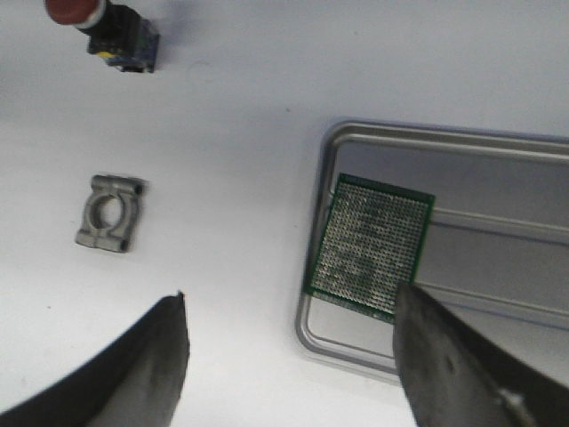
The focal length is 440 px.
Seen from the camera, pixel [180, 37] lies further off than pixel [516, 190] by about 83 millimetres.
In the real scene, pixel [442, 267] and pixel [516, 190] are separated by 61 millimetres, point to point.
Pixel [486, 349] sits 82 millimetres from the camera.
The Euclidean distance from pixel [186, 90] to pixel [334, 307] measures 191 millimetres.
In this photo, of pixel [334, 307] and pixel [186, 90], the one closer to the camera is pixel [334, 307].
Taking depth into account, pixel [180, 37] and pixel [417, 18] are 173 millimetres apart.
